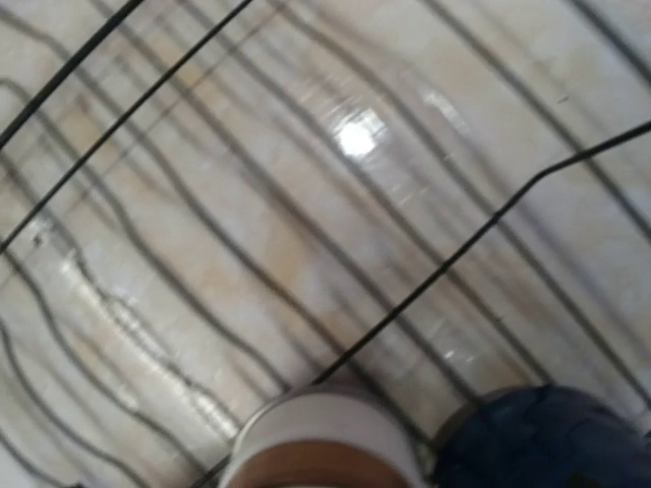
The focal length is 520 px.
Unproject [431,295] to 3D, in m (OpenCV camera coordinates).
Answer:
(0.047, 0.022, 0.217)

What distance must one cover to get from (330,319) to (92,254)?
0.368ft

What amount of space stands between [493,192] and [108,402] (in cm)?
19.8

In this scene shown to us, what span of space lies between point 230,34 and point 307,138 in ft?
0.199

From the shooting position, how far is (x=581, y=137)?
0.702ft

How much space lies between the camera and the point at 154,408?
0.225 metres

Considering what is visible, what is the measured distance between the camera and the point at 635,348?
0.696 feet

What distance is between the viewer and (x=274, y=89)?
0.727 feet

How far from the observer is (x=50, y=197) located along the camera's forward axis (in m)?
0.227

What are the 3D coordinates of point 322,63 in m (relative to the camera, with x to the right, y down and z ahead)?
(0.001, -0.079, 0.220)

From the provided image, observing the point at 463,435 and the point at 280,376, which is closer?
the point at 463,435

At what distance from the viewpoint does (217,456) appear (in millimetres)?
222

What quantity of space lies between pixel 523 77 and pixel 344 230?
0.344 feet

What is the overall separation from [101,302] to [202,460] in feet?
0.281

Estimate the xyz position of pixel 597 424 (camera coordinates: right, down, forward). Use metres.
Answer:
(0.092, 0.060, 0.155)

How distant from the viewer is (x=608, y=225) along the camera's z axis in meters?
0.213

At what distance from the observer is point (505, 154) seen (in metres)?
0.216

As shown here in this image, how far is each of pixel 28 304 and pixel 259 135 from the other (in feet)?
0.448

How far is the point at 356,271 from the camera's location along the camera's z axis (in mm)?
219

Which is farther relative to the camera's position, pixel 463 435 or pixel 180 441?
pixel 180 441

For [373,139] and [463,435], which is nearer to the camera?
[463,435]
